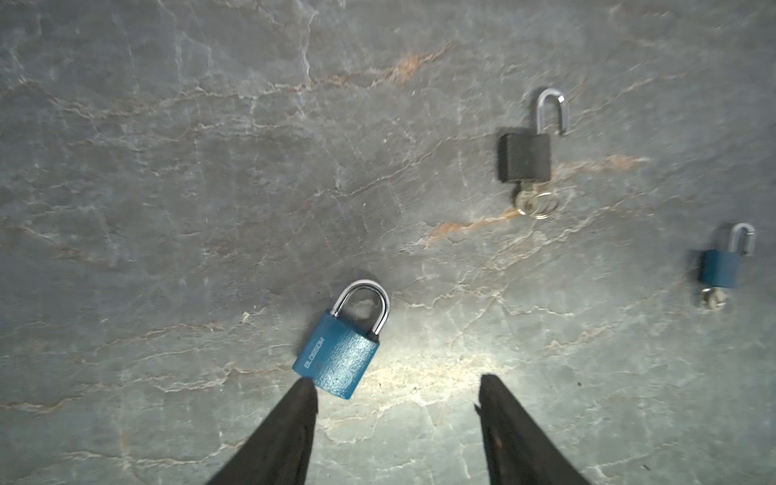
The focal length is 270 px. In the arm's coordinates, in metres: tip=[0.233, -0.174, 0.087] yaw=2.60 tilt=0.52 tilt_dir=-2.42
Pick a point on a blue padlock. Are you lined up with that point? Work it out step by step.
Blue padlock: at (336, 360)
Going straight down, the gripper lands at: (371, 335)
Offset right in the image ≈ -0.020 m
Offset up in the image ≈ -0.011 m
Image right, in the arm's axes = (cos(yaw), sin(yaw)) = (cos(2.60), sin(2.60)) = (-0.857, 0.516)
Image up, in the arm's axes = (-sin(yaw), cos(yaw)) = (-0.516, -0.857)
Move = offset right × image right + offset up × image up = -0.020 × (-0.857, 0.516) + (-0.011) × (-0.516, -0.857) = (0.023, -0.001) m
Target = tip + move = (0.233, -0.174) + (0.023, -0.001) = (0.256, -0.175) m
Distance to move = √(0.023² + (-0.001)²) = 0.023 m
Lined up (within 0.02 m)? 0.023 ≥ 0.02, so no
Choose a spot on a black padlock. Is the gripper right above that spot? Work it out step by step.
Black padlock: at (525, 157)
Going straight down, the gripper lands at: (371, 335)
Offset right in the image ≈ 0.097 m
Offset up in the image ≈ 0.100 m
Image right, in the arm's axes = (cos(yaw), sin(yaw)) = (cos(2.60), sin(2.60)) = (-0.857, 0.516)
Image up, in the arm's axes = (-sin(yaw), cos(yaw)) = (-0.516, -0.857)
Move = offset right × image right + offset up × image up = 0.097 × (-0.857, 0.516) + 0.100 × (-0.516, -0.857) = (-0.135, -0.036) m
Target = tip + move = (0.233, -0.174) + (-0.135, -0.036) = (0.098, -0.210) m
Distance to move = √((-0.135)² + (-0.036)²) = 0.140 m
Lined up (within 0.02 m)? 0.140 ≥ 0.02, so no
